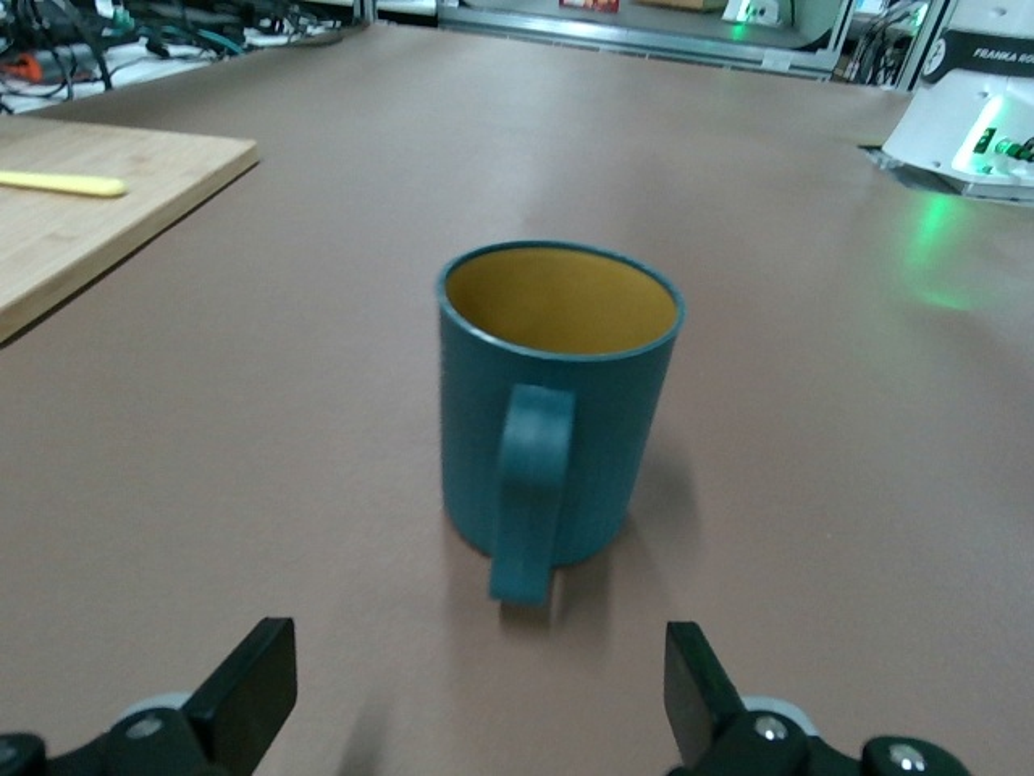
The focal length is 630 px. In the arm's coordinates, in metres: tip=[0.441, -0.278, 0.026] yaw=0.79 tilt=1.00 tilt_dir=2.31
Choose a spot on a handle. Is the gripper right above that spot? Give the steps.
Handle: at (540, 416)
Where the gripper would land: (479, 701)
Error right in the image ~ 0.012 m
Error up in the image ~ 0.037 m
Image right, in the arm's axes = (cos(yaw), sin(yaw)) = (cos(0.79), sin(0.79)) = (0.704, 0.710)
Image up, in the arm's axes = (-sin(yaw), cos(yaw)) = (-0.710, 0.704)
Move = error right * image right + error up * image up = 0.012 * (0.704, 0.710) + 0.037 * (-0.710, 0.704) = (-0.018, 0.035) m
Target = tip + move = (0.441, -0.278) + (-0.018, 0.035) = (0.423, -0.243) m
Distance to move = sqrt((-0.018)**2 + 0.035**2) = 0.039 m
Lined up (within 0.02 m)? 0.039 >= 0.02, so no
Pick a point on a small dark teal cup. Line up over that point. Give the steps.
Small dark teal cup: at (558, 330)
Where the gripper would land: (479, 701)
Error right in the image ~ 0.024 m
Error up in the image ~ 0.118 m
Image right, in the arm's axes = (cos(yaw), sin(yaw)) = (cos(0.79), sin(0.79)) = (0.704, 0.710)
Image up, in the arm's axes = (-sin(yaw), cos(yaw)) = (-0.710, 0.704)
Move = error right * image right + error up * image up = 0.024 * (0.704, 0.710) + 0.118 * (-0.710, 0.704) = (-0.067, 0.100) m
Target = tip + move = (0.441, -0.278) + (-0.067, 0.100) = (0.374, -0.178) m
Distance to move = sqrt((-0.067)**2 + 0.100**2) = 0.120 m
Already lined up (within 0.02 m)? 0.120 >= 0.02, so no
